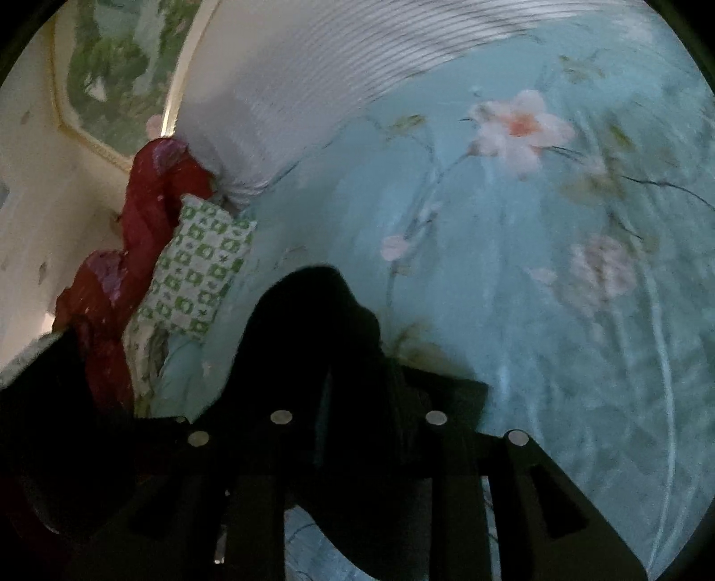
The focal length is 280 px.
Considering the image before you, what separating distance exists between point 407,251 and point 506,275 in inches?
3.67

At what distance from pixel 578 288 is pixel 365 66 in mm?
389

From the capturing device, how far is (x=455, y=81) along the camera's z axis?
0.756 feet

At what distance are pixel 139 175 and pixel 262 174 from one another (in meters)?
0.336

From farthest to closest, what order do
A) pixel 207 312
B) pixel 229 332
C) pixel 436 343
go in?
pixel 207 312
pixel 229 332
pixel 436 343

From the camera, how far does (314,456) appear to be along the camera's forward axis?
0.074 metres

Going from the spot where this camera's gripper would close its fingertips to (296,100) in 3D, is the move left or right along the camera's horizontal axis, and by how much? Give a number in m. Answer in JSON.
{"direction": "left", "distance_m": 0.105}

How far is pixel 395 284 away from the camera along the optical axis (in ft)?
0.733

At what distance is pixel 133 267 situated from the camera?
0.518 m

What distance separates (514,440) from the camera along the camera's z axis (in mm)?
66

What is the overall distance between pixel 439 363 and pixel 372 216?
179 millimetres

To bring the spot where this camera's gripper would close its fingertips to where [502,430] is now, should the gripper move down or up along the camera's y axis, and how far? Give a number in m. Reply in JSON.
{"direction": "down", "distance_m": 0.034}

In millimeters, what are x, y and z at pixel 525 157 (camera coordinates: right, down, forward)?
(135, -111, 169)

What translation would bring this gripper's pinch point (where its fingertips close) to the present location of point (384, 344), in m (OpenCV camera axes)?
(0.020, 0.000, 0.074)

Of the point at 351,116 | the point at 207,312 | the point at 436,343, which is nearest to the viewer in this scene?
the point at 436,343

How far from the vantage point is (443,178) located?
0.740ft

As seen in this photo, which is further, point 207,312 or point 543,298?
point 207,312

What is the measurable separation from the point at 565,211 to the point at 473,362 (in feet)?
0.384

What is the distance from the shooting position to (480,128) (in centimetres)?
20.5

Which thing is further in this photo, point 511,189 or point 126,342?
point 126,342

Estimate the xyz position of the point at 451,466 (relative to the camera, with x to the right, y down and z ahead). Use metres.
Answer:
(0.026, 0.046, 0.060)

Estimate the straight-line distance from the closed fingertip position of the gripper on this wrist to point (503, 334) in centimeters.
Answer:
8.6

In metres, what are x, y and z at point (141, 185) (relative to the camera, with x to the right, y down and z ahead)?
(-0.534, -0.275, 0.486)

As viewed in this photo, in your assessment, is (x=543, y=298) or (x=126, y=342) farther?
(x=126, y=342)

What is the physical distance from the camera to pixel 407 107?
27.8cm

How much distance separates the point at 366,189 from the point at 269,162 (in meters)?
0.352

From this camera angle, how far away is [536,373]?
11.8 centimetres
